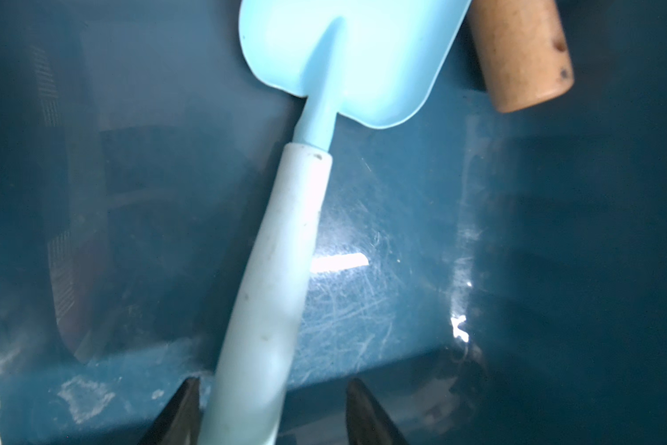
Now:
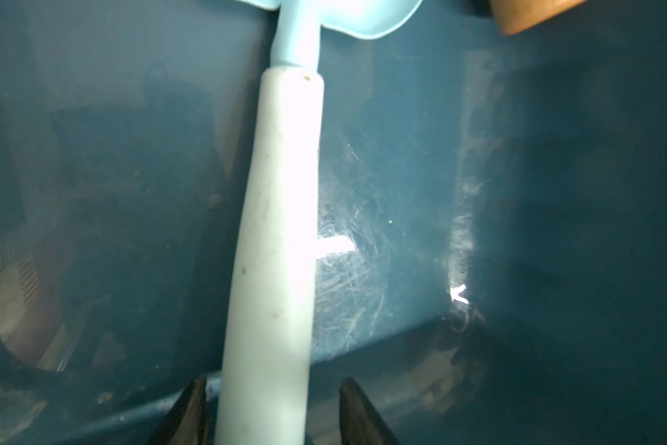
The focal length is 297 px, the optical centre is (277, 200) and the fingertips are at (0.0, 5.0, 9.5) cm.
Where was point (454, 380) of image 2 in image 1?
[452, 405]
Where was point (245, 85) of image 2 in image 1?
[274, 148]
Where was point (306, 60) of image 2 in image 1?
[321, 142]
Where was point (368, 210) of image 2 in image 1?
[379, 250]
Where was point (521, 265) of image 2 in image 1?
[517, 306]
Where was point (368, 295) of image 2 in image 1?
[378, 323]
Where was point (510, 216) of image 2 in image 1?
[507, 262]
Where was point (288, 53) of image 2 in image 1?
[307, 135]
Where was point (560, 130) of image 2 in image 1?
[547, 192]
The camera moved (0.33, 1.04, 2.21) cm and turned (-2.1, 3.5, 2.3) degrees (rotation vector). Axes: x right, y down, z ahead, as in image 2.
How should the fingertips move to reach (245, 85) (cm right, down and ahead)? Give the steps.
Same point in image 1: (274, 148)
Lens distortion: small
Corrected for the turn = (274, 148) rotated by (2.1, -3.5, -2.3) degrees = (253, 137)
Shift in y = 137 - 85 = 52 px
Pixels from centre = 137 - 200 = -63 px
Depth = (focal length × move down - pixels from centre × move ahead) / shift = (297 × 1.04 - (-63) × 2.21) / 52 = (308.88 - (-139.23)) / 52 = 448.11 / 52 = 8.6 cm
Right of the camera ≈ -0.9 cm
Down from the camera ≈ -3.1 cm
Offset = (right, down, depth) - fingertips = (-0.9, -3.1, 8.6) - (0.0, 5.0, 9.5) = (-0.9, -8.1, -0.9) cm
Would the fingertips close on that exact spot? no
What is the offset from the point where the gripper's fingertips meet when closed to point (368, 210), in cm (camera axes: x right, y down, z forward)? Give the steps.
Same point in image 1: (379, 250)
Lens distortion: small, but non-square pixels can throw off triangulation
Estimated depth ≈ 10.8 cm
Right of the camera = (x - centre x) × depth / focal length = (368 - 277) × 10.8 / 297 = 3.3 cm
Down from the camera = (y - centre y) × depth / focal length = (210 - 200) × 10.8 / 297 = 0.4 cm
Offset = (right, down, depth) - fingertips = (3.3, 0.4, 10.8) - (0.0, 5.0, 9.5) = (3.3, -4.6, 1.3) cm
Would the fingertips close on that exact spot? no
